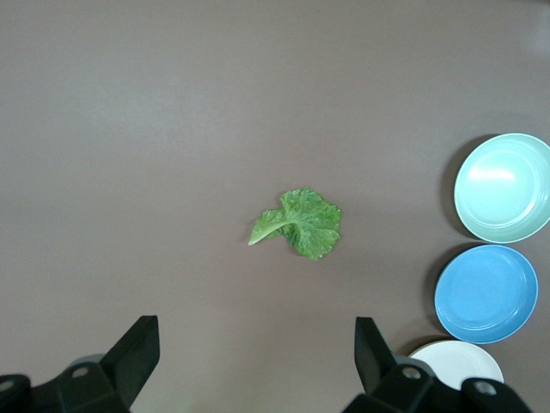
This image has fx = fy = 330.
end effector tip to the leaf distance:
44.3 cm
